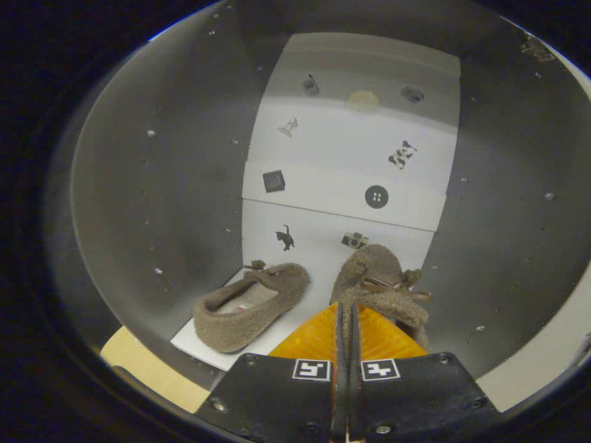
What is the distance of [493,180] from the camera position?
0.148 m

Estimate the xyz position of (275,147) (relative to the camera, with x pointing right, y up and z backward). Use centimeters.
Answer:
(-3.8, 13.8, -32.4)

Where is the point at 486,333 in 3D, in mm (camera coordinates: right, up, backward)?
(166, -121, -100)

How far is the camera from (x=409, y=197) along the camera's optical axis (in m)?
0.284

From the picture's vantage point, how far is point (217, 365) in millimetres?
180

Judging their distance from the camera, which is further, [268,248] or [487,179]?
[268,248]

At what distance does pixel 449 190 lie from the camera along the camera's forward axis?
256 millimetres

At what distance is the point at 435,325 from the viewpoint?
20.1 centimetres

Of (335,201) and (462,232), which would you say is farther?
(335,201)

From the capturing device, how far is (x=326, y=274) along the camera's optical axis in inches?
13.90

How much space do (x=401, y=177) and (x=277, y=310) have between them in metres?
0.283

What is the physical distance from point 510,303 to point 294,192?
33.0 centimetres

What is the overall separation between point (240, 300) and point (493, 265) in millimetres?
305

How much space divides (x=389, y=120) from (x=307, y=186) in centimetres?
17.9

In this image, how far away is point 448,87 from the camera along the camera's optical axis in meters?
0.213

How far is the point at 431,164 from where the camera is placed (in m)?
0.263
